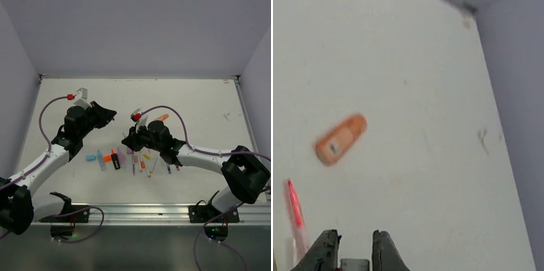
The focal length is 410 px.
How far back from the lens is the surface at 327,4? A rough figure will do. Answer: 51 cm
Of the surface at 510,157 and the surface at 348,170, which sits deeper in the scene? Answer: the surface at 510,157
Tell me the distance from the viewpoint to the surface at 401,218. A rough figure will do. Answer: 49 cm
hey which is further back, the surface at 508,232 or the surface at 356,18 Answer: the surface at 508,232
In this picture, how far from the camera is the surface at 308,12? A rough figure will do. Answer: 47 cm
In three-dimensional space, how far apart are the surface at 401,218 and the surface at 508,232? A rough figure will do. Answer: 28 cm
